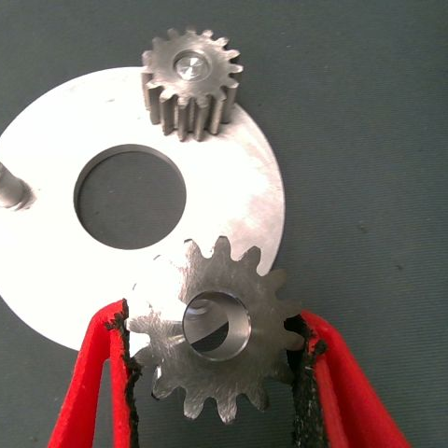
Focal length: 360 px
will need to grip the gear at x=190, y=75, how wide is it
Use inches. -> About 1.5 inches
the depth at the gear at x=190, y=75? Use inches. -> About 5.6 inches
